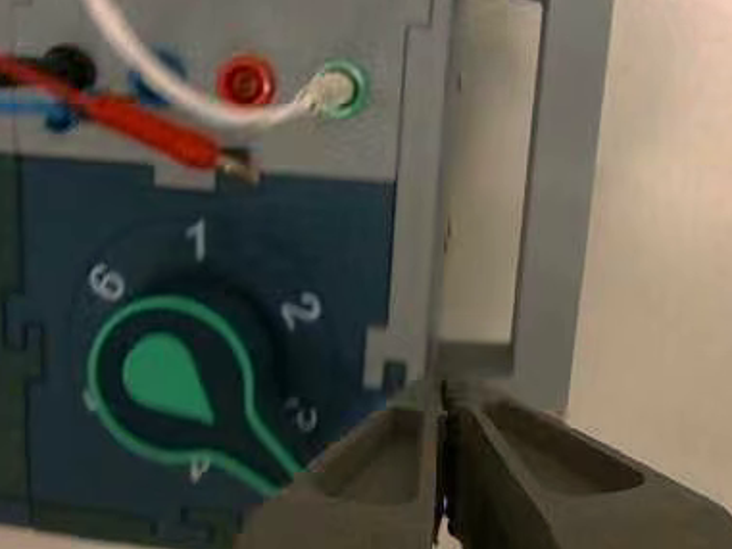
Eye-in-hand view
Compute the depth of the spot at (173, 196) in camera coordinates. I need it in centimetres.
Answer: Its depth is about 21.0 cm.
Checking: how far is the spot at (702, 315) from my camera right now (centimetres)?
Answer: Maybe 21.5 cm.
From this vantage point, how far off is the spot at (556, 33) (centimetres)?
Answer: I'd estimate 18.7 cm.
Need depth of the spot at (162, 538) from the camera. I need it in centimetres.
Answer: The spot at (162, 538) sits about 23.1 cm away.
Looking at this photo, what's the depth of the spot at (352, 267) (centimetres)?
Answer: 20.5 cm or so.
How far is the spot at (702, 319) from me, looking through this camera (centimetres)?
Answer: I'd estimate 21.5 cm.
